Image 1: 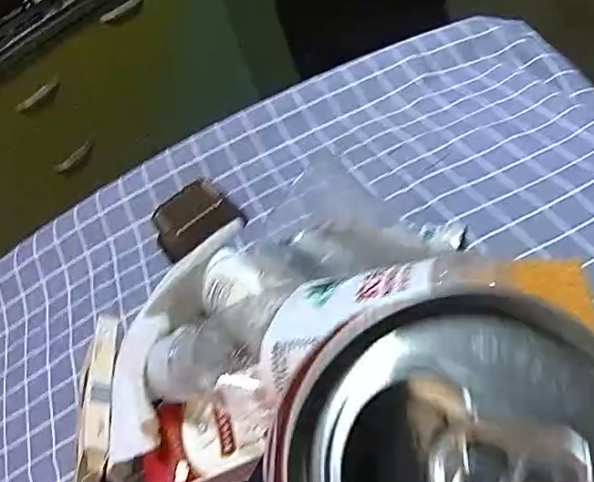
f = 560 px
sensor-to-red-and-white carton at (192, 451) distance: 259 millimetres
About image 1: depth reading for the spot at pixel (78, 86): 1479 millimetres
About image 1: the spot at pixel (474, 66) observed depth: 502 millimetres
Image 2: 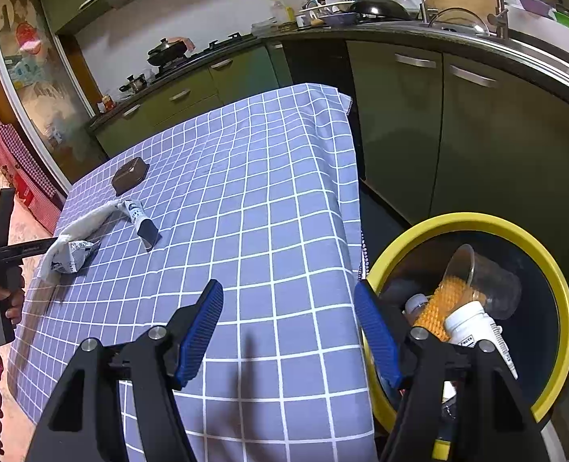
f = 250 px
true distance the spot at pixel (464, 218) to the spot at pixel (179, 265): 283 millimetres
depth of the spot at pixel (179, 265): 211 millimetres
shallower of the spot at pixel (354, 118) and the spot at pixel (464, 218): The spot at pixel (464, 218)
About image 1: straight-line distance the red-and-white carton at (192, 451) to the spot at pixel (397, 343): 201 millimetres
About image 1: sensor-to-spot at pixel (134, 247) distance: 478 millimetres
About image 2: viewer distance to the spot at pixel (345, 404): 109 millimetres
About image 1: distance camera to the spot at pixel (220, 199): 429 millimetres
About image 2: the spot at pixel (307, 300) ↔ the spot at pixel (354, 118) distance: 940 millimetres
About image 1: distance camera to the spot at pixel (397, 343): 90 millimetres
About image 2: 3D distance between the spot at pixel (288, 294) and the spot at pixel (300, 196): 96 millimetres
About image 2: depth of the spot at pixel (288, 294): 165 millimetres
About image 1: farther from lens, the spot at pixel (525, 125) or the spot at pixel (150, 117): The spot at pixel (150, 117)
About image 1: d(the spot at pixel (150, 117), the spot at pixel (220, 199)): 1323 millimetres
